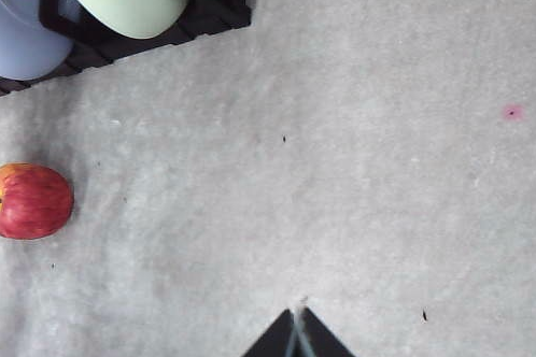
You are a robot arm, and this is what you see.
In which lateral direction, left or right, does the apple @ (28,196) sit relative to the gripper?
To center on the apple @ (28,196), the arm must translate left.
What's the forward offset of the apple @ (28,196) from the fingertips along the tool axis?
The forward distance from the fingertips along the tool axis to the apple @ (28,196) is 0.312 m.
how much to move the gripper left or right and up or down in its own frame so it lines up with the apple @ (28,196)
In the end effector's frame, pointing the fingers straight at the apple @ (28,196) calls for a shift of 0.247 m to the left and 0.062 m down.
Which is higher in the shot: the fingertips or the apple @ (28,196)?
The apple @ (28,196) is higher in the shot.
